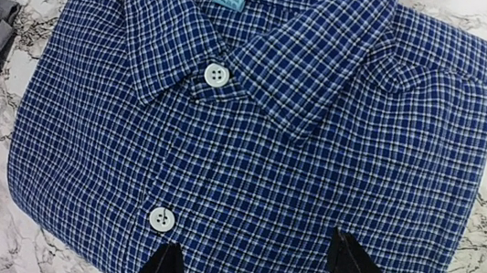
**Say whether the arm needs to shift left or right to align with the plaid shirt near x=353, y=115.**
Right

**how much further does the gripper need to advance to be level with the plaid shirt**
6.9 cm

